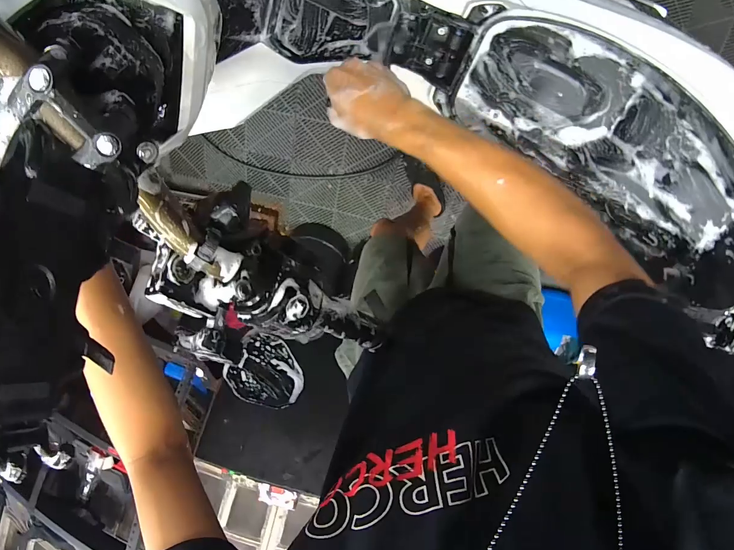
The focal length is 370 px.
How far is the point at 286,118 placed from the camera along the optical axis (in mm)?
1260

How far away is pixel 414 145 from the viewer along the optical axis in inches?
14.04

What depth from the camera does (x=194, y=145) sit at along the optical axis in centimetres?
142.2

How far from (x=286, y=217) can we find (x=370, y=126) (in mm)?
1315

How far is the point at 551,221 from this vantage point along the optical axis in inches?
11.87

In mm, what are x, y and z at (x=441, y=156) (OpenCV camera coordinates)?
(74, -116, 349)

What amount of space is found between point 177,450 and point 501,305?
467 mm

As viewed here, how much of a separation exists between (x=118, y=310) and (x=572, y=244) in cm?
39.3

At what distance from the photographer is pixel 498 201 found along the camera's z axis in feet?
1.102

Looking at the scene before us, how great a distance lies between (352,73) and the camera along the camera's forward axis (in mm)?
373

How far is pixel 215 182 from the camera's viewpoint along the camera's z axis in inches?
62.02

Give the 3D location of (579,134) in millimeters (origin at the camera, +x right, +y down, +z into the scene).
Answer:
(426, -276, 619)

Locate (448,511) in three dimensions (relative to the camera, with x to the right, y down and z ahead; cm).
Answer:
(4.9, 14.4, 18.8)

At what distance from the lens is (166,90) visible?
8.93 inches

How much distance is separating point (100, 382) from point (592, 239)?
0.451 metres

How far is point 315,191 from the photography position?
4.973ft

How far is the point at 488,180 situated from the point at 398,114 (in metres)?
0.114

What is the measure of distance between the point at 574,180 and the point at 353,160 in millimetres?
903
